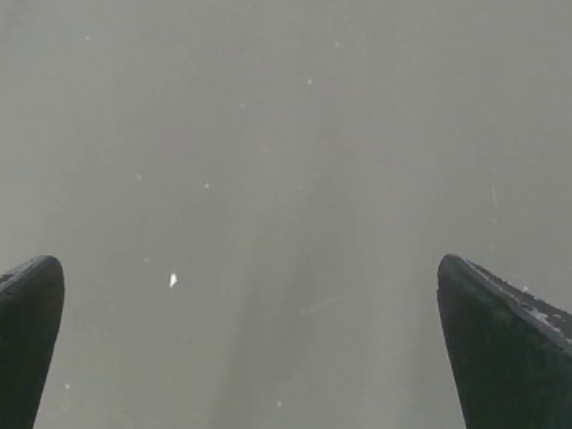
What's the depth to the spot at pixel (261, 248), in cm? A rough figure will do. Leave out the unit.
31
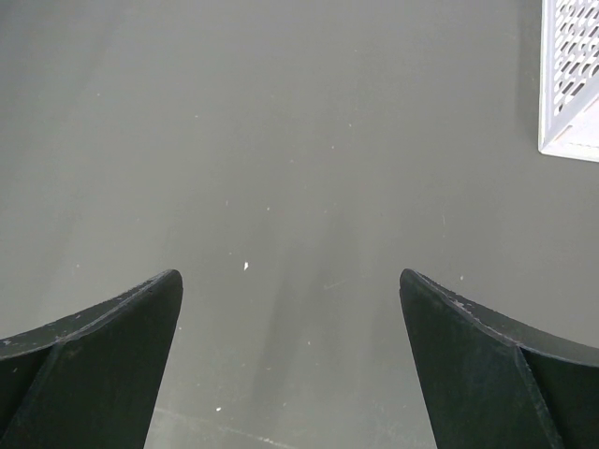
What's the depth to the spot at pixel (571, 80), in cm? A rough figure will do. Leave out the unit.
28
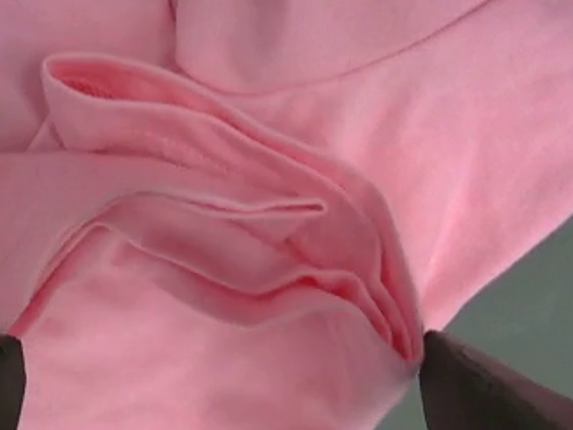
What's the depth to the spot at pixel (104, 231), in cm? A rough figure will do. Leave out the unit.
17
